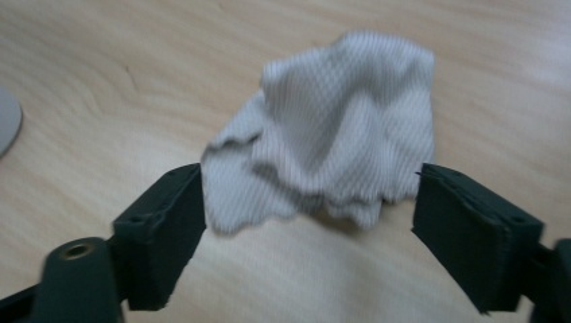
Q: Can you estimate how wide the white quilted cloth actually is (cm)? Just the number.
A: 7.4
Q: how long is the white quilted cloth
Give it in cm. Just the number.
A: 11.6
